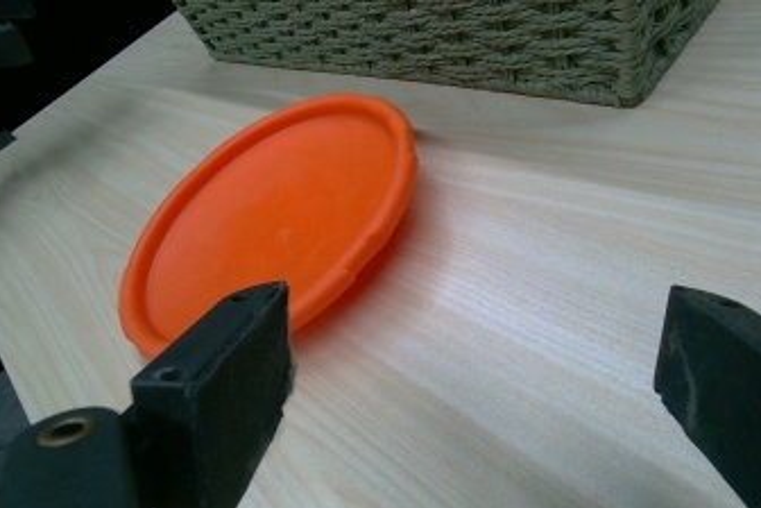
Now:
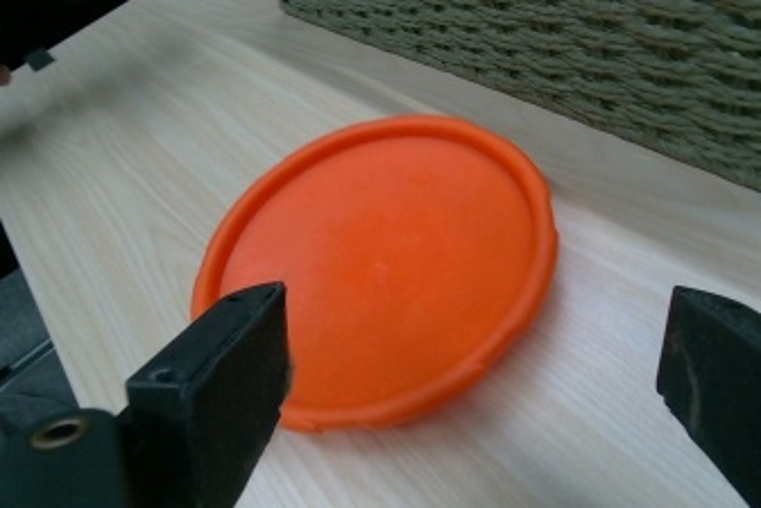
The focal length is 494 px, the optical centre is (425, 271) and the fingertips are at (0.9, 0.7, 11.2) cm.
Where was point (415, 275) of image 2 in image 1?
[313, 230]
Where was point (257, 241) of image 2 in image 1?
[180, 237]
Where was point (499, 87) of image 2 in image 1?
[389, 74]
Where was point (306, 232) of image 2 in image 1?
[224, 220]
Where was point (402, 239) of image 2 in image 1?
[303, 205]
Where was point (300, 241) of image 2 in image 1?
[218, 228]
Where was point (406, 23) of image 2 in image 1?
[306, 37]
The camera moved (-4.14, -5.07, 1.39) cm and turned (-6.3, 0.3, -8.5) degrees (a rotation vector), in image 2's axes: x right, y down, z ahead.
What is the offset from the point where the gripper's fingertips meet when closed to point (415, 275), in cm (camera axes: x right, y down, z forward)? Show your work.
In image 1: (313, 230)
Lens distortion: small
Corrected for the turn = (313, 230) rotated by (6.3, -0.3, 8.5) degrees = (320, 158)
Disparity in y = 158 − 275 = -117 px
Pixels from centre = 158 − 271 = -113 px
Depth = (focal length × move down − pixels from centre × move ahead) / disparity = (494 × (-5.07) − (-113) × 1.39) / (-117) = (-2504.58 − (-157.07)) / (-117) = -2347.51 / (-117) = 20.1 cm
Right of the camera = (x − centre x) × depth / focal length = (415 − 425) × 20.1 / 494 = -0.4 cm
Down from the camera = (y − centre y) × depth / focal length = (275 − 271) × 20.1 / 494 = 0.2 cm
Offset = (right, down, depth) − fingertips = (-0.4, 0.2, 20.1) − (0.9, 0.7, 11.2) = (-1.3, -0.5, 8.9) cm
Between the fingers? no
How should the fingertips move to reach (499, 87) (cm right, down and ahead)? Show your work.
In image 1: (389, 74)
Lens distortion: small
Corrected for the turn = (389, 74) rotated by (6.3, -0.3, 8.5) degrees = (420, 4)
Disparity in y = 4 − 87 = -83 px
Pixels from centre = 4 − 271 = -267 px
Depth = (focal length × move down − pixels from centre × move ahead) / disparity = (494 × (-5.07) − (-267) × 1.39) / (-83) = (-2504.58 − (-371.13)) / (-83) = -2133.45 / (-83) = 25.7 cm
Right of the camera = (x − centre x) × depth / focal length = (499 − 425) × 25.7 / 494 = 3.8 cm
Down from the camera = (y − centre y) × depth / focal length = (87 − 271) × 25.7 / 494 = -9.6 cm
Offset = (right, down, depth) − fingertips = (3.8, -9.6, 25.7) − (0.9, 0.7, 11.2) = (2.9, -10.3, 14.5) cm
Between the fingers? no
